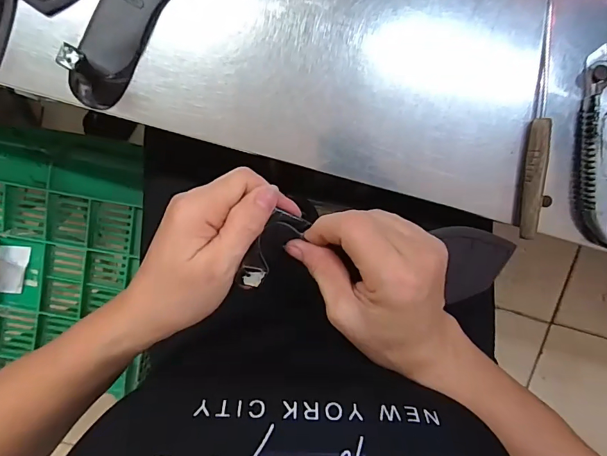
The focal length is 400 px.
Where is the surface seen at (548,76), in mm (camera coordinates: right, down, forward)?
(210, -130, 334)

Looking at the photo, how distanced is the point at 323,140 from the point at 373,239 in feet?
0.520

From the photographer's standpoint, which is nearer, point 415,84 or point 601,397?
point 415,84

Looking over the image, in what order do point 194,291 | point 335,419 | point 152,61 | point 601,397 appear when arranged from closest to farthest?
point 335,419, point 194,291, point 152,61, point 601,397

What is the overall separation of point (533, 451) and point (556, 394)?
1.102 meters

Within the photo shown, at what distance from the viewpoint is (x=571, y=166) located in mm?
346

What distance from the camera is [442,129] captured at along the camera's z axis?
1.124ft

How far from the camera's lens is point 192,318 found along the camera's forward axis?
0.242 metres

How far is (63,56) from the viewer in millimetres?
303

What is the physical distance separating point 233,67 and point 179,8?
0.064m

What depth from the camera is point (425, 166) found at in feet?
1.144

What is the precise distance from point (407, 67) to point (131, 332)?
29.0 centimetres

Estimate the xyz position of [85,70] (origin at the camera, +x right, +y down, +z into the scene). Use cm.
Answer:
(-17.1, -12.4, 31.8)

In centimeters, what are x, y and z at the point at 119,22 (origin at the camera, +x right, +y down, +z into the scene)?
(-15.1, -16.9, 33.1)

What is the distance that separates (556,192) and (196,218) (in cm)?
32.8

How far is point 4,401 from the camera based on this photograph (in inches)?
9.88

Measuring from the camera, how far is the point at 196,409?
8.06 inches

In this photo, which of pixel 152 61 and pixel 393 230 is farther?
pixel 152 61

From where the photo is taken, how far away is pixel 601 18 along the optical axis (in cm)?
32.7

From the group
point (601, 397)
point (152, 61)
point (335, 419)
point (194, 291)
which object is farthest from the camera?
point (601, 397)

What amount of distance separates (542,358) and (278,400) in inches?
48.86

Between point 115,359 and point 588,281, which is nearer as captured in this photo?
point 115,359

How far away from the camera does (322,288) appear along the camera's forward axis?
0.256 meters
